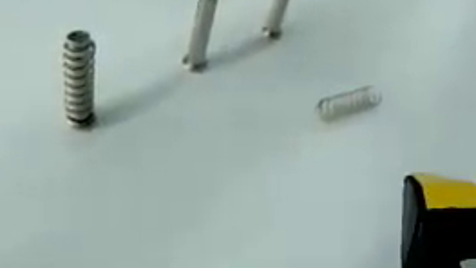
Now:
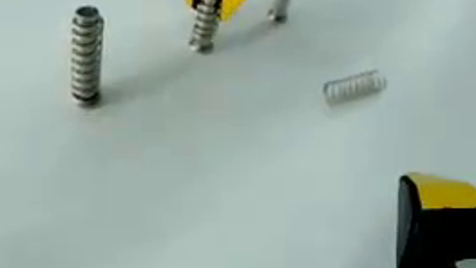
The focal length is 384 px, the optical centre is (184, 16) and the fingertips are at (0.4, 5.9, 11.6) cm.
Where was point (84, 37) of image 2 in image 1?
[75, 61]
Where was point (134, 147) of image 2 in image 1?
[129, 168]
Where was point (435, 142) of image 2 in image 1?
[431, 151]
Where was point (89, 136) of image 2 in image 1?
[85, 157]
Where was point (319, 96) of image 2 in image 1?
[314, 113]
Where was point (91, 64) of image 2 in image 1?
[83, 87]
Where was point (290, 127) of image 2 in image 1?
[285, 144]
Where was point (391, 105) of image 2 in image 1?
[388, 119]
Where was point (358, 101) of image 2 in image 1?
[354, 116]
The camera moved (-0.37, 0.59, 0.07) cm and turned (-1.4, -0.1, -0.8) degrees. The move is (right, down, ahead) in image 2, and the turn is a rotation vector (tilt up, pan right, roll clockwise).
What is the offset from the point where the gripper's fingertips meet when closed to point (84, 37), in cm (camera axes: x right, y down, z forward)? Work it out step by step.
Match in image 1: (75, 61)
Lens distortion: small
Corrected for the turn = (75, 61) rotated by (1.4, 0.1, 0.8) degrees = (75, 50)
Shift in y = 50 - 37 = 13 px
Pixels from centre = 50 - 16 = 34 px
Depth = (focal length × move down - pixels from centre × move ahead) / shift = (384 × 0.59 - 34 × 0.07) / 13 = (226.56 - 2.38) / 13 = 224.18 / 13 = 17.2 cm
Right of the camera = (x - centre x) × depth / focal length = (84 - 184) × 17.2 / 384 = -4.5 cm
Down from the camera = (y - centre y) × depth / focal length = (37 - 16) × 17.2 / 384 = 0.9 cm
Offset = (right, down, depth) - fingertips = (-4.5, 0.9, 17.2) - (0.4, 5.9, 11.6) = (-4.9, -5.0, 5.6) cm
Is that point where the fingertips would close? no
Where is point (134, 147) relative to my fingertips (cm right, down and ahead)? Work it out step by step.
Match in image 1: (129, 168)
Lens distortion: too large to triangulate
Depth by eye ≈ 18.1 cm
Right of the camera ≈ -2.5 cm
Down from the camera ≈ 6.5 cm
Offset = (right, down, depth) - fingertips = (-2.5, 6.5, 18.1) - (0.4, 5.9, 11.6) = (-2.9, 0.6, 6.5) cm
Is that point where the fingertips would close? no
